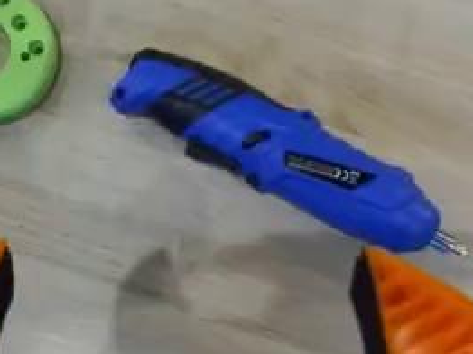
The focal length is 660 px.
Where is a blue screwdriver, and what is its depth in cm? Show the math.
Position in the image: (266, 141)
Edges: (127, 74), (440, 227)
Apparent size = √((440 − 127)² + (227 − 74)²) = 348 px
Real size ≈ 19.9 cm
Distance = focal length × real size / apparent size = 660 × 19.9 / 348 = 37.7 cm
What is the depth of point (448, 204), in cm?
40.7
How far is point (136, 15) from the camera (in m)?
0.43
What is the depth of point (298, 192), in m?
0.38
